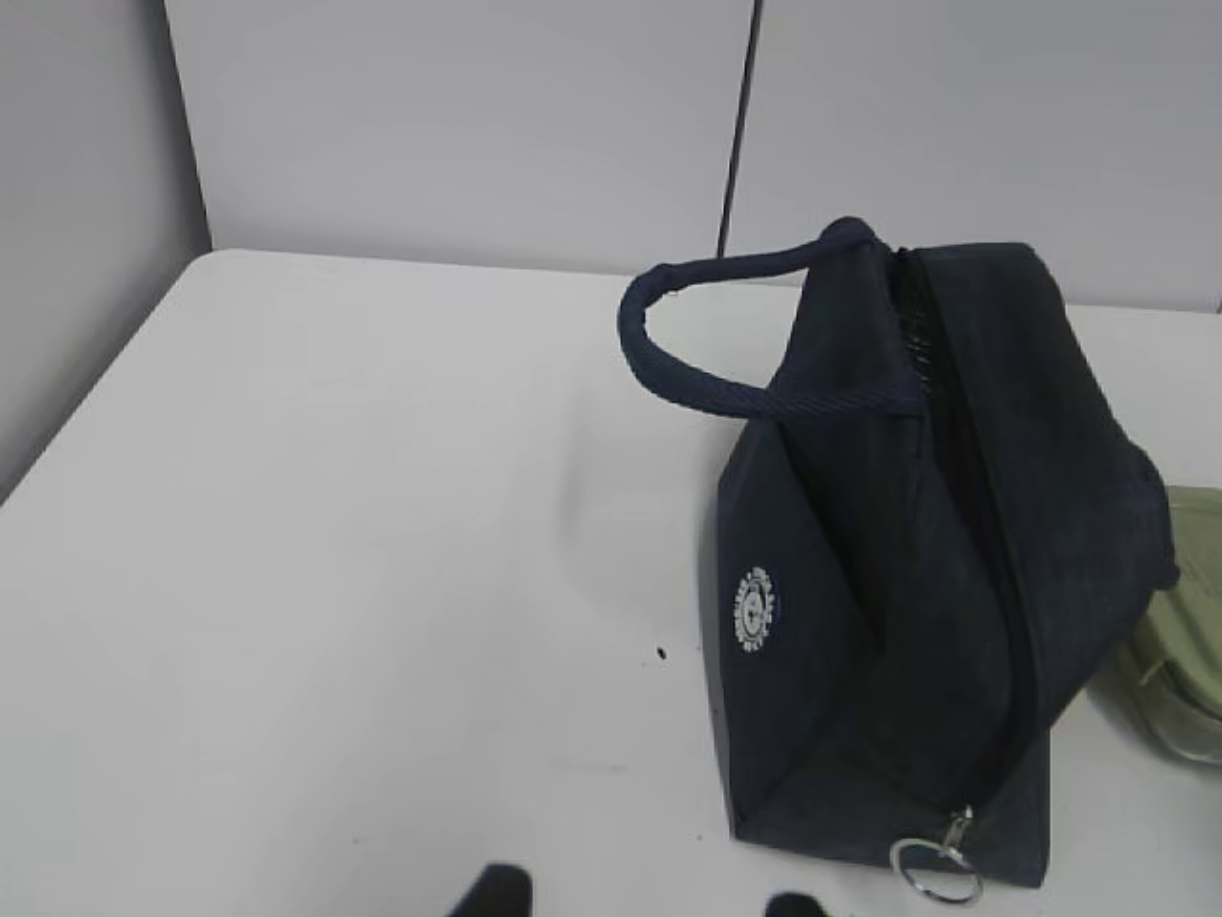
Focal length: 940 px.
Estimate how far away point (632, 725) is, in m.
0.455
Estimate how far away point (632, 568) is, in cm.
52.0
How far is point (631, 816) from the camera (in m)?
0.425
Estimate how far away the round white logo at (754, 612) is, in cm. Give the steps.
Physical size ≈ 3.8 cm
Edge pixels: (754, 568), (754, 650)
Size in pixels = 650 - 568 = 82 px
Depth = focal length · physical size / size in pixels = 940 · 3.8 / 82 = 43.6 cm
